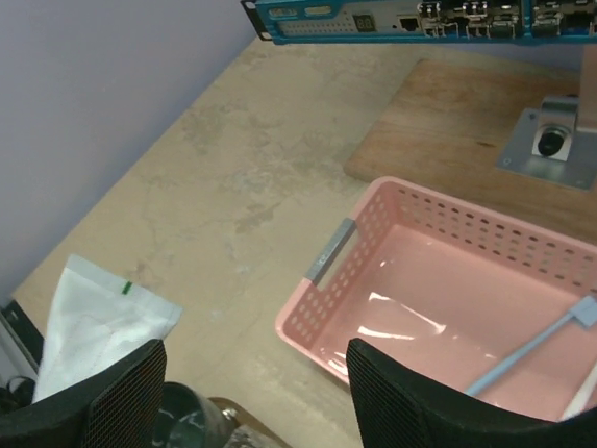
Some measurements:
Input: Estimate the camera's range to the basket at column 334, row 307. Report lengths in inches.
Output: Around 20.2 in
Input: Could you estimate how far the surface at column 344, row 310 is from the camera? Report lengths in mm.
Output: Around 517 mm
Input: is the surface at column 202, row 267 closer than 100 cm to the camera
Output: Yes
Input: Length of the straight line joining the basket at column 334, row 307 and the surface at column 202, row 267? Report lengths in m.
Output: Around 0.202 m
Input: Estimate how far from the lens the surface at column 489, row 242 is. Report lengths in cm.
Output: Around 47.7 cm
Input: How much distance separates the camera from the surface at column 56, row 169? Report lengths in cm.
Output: Around 70.4 cm
